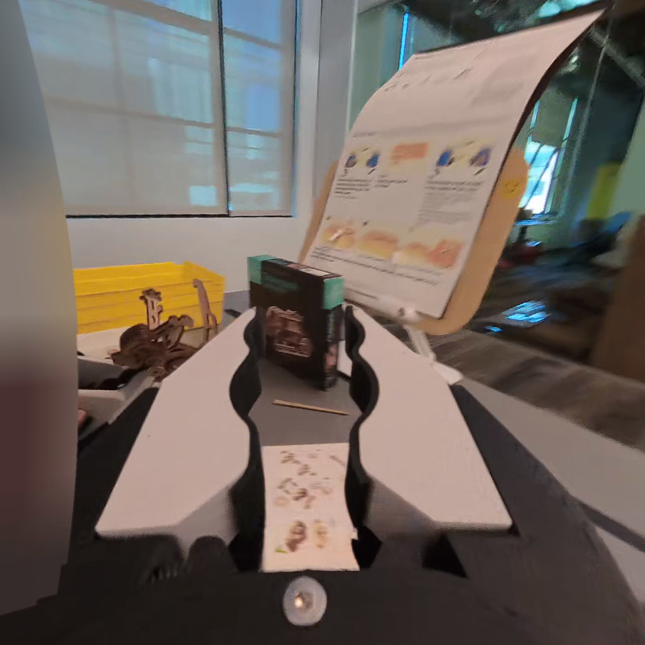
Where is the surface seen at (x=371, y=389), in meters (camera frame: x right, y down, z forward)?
(0.012, 0.017, 0.094)

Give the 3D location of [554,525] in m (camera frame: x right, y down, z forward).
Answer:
(0.039, 0.034, 0.063)

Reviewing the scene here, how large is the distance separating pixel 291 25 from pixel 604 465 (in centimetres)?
399.9

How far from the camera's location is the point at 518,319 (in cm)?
302.4

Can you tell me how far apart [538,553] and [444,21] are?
543.0 centimetres

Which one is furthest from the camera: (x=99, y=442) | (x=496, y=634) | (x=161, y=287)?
(x=161, y=287)

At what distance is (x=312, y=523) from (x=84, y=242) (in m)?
2.972

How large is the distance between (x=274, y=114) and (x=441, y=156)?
341.9 centimetres

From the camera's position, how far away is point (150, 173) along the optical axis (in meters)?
2.893

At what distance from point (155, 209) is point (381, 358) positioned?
10.848 ft

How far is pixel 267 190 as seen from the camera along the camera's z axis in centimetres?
360.3

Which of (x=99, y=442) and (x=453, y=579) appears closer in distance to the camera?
(x=453, y=579)

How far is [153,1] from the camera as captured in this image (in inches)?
103.86

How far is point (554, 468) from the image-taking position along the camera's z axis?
1.411 feet

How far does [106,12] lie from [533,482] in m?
3.475

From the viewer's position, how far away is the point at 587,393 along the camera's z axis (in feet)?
7.129

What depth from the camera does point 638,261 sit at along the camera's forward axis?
7.269 ft

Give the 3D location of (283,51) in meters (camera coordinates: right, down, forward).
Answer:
(-0.359, -2.323, 3.341)

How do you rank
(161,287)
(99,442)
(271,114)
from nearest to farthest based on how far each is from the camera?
(99,442) < (161,287) < (271,114)

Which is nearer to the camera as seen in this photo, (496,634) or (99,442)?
(496,634)

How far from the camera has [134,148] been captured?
2776mm

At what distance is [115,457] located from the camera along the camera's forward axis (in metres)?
0.072

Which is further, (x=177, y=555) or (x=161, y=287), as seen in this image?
(x=161, y=287)
